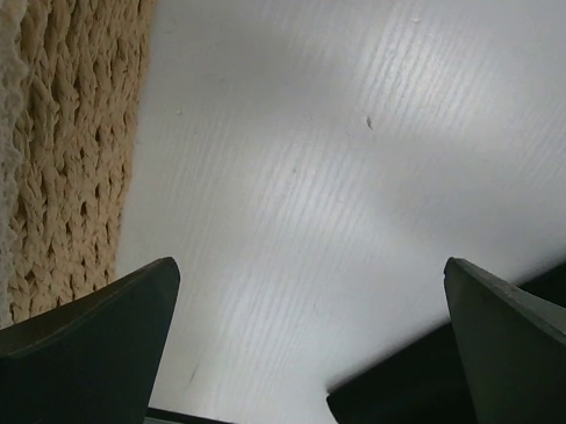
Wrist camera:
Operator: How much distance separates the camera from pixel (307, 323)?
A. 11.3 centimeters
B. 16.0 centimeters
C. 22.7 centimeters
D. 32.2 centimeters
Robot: D
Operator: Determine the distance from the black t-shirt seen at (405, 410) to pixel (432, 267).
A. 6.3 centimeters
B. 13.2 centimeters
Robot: B
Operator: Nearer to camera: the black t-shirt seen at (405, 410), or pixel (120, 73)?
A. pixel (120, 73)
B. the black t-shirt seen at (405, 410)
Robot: A
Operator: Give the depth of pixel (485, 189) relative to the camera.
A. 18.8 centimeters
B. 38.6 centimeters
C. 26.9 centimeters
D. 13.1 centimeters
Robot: C
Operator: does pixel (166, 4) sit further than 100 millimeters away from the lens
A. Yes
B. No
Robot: A
